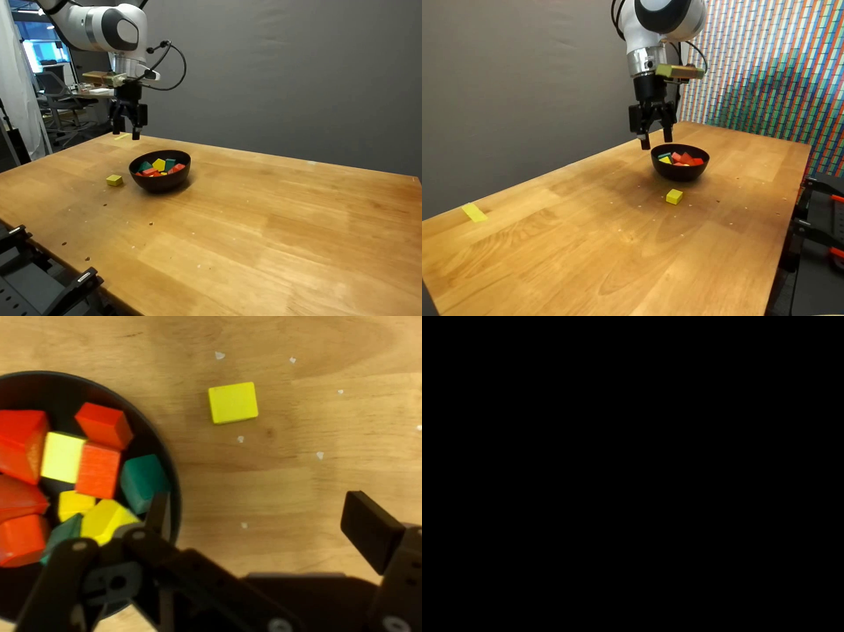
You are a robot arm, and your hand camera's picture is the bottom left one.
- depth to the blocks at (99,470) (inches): 9
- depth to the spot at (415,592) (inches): 3
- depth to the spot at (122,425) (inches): 9
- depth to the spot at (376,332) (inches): 11
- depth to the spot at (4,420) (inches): 8
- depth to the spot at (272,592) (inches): 3
